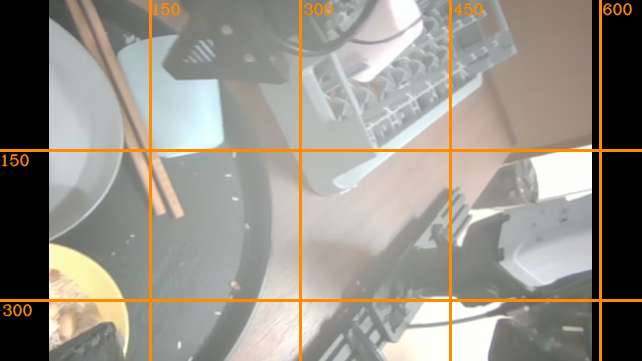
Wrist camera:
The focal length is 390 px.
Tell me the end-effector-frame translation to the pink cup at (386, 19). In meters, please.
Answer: Right: 0.080 m, up: 0.070 m, forward: 0.373 m
